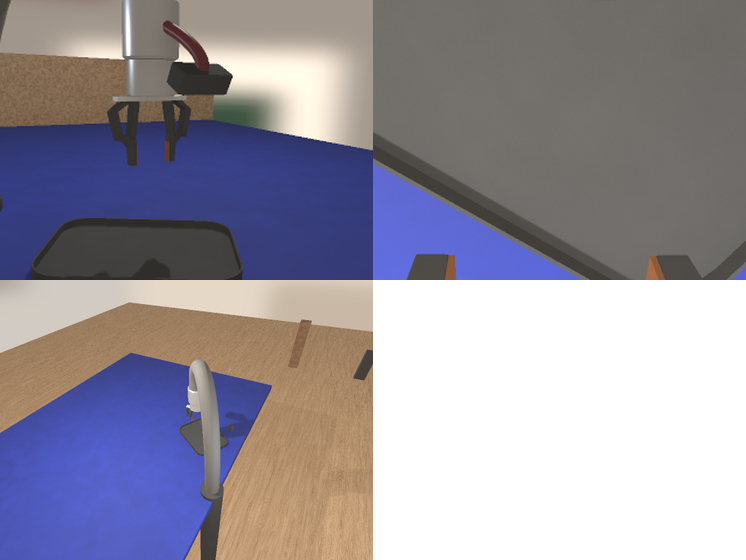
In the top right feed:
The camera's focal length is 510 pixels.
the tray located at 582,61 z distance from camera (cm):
20
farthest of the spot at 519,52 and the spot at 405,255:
spot at 405,255
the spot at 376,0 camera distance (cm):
18
